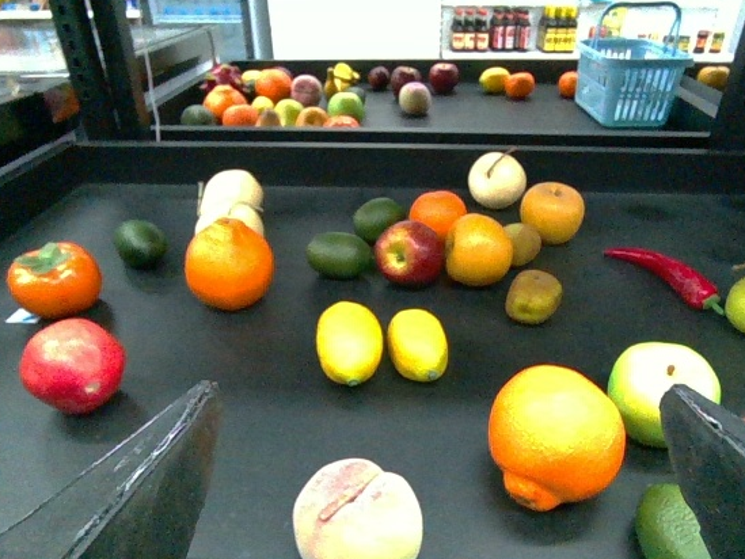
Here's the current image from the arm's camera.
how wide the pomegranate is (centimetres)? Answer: 8.5 cm
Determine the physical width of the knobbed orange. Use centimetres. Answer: 9.7 cm
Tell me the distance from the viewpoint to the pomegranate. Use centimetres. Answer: 45.1 cm
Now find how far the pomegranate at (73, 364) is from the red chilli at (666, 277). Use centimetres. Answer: 66.3 cm
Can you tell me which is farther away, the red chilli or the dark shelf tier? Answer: the red chilli
